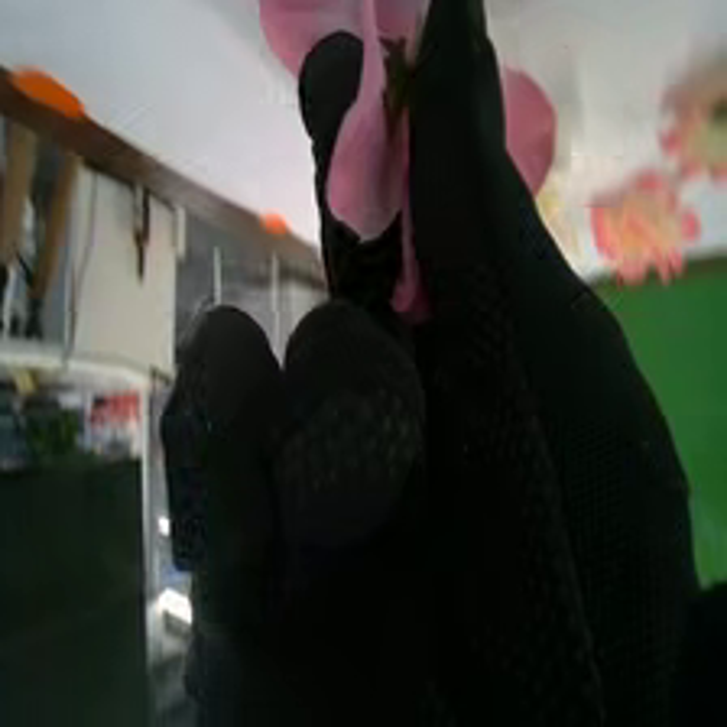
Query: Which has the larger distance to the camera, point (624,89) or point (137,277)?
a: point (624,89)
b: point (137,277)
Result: b
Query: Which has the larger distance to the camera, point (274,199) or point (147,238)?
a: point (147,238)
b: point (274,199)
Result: a
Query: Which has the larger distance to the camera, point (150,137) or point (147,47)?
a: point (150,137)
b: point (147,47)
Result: a
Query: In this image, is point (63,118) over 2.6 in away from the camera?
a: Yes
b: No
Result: a
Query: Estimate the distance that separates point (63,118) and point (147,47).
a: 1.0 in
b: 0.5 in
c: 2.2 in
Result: c
